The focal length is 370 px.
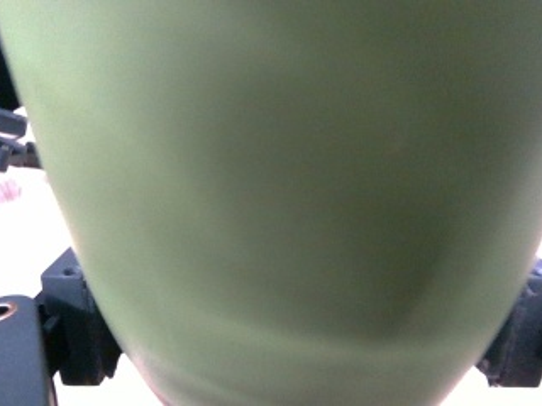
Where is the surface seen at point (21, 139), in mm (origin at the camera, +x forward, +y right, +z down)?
(377, -267, -68)

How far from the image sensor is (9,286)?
0.866 feet

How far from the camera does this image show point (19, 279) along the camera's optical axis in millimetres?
267

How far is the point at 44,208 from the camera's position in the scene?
318 mm

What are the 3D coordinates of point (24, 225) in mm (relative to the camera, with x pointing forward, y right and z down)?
(306, -214, 20)

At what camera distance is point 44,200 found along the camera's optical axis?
1.067 ft

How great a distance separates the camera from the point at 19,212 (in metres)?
0.318

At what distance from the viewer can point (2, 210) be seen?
321mm

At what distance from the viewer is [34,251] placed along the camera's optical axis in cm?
28.6

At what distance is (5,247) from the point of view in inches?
11.45

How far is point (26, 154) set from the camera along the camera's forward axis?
311 mm

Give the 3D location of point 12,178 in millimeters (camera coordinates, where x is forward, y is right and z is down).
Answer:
(349, -256, -24)
